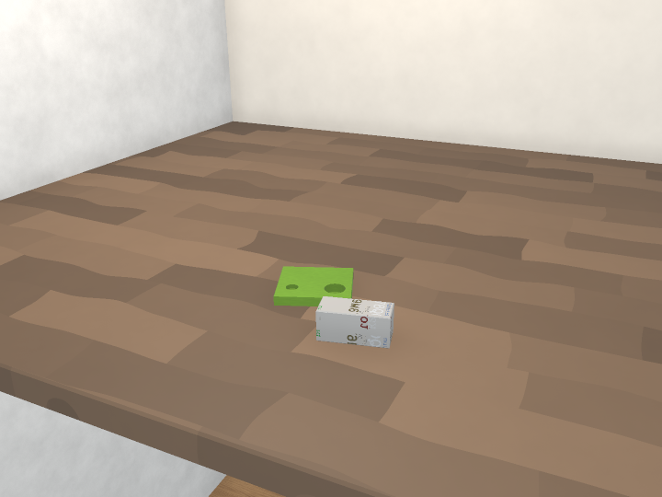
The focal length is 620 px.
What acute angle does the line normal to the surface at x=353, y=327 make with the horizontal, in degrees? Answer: 0
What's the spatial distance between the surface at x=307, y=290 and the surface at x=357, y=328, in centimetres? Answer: 9.2
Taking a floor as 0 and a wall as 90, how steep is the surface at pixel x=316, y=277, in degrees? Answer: 0
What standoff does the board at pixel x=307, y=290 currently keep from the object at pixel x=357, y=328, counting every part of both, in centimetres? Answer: 3.3
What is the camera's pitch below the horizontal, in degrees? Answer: 23
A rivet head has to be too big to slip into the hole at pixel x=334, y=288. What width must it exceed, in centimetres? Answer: 2.0
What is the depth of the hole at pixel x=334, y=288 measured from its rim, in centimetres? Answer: 0.9
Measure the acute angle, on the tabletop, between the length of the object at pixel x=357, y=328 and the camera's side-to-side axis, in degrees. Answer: 12
